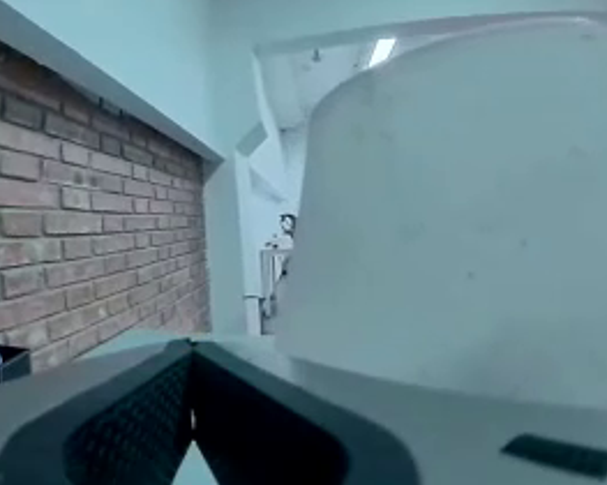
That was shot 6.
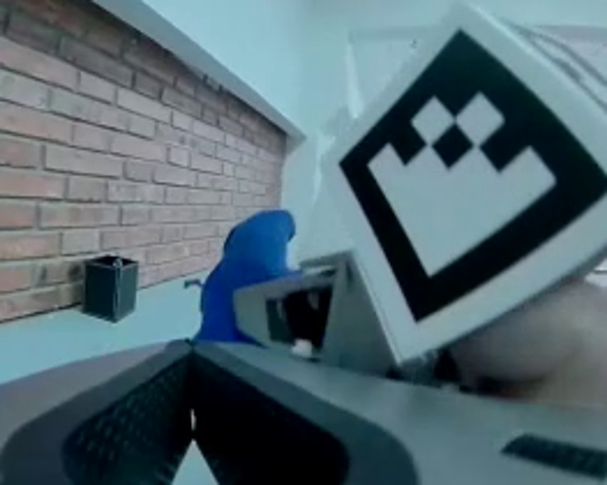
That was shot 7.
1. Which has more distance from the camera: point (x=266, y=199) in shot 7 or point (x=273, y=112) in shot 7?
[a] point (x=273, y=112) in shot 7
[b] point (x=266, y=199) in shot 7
[b]
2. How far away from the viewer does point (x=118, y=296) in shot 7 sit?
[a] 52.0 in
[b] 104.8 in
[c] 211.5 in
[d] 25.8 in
[d]
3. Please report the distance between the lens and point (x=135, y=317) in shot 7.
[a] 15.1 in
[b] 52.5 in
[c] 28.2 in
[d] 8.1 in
[c]
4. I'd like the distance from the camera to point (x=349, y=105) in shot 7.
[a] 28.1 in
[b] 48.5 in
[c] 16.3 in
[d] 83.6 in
[d]
